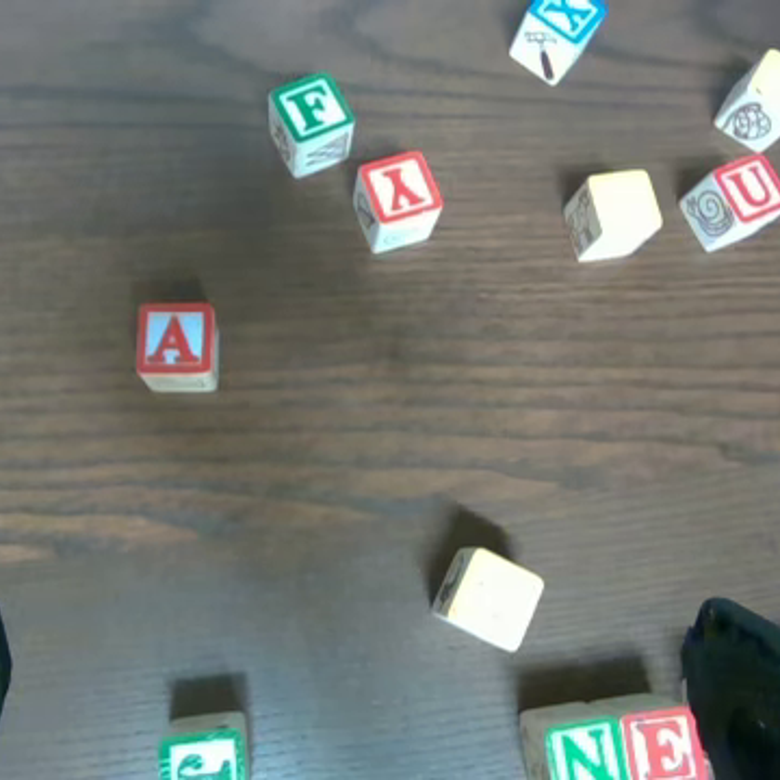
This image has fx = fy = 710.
Which direction, left or right as seen in the image, should the pale cube at (612, 215) be nudged to get it farther from the block at (772, 96)?
left
To extend this photo's scene beyond the block at (772, 96), continuing away from the gripper, should I add canvas on the right or left edge?
right
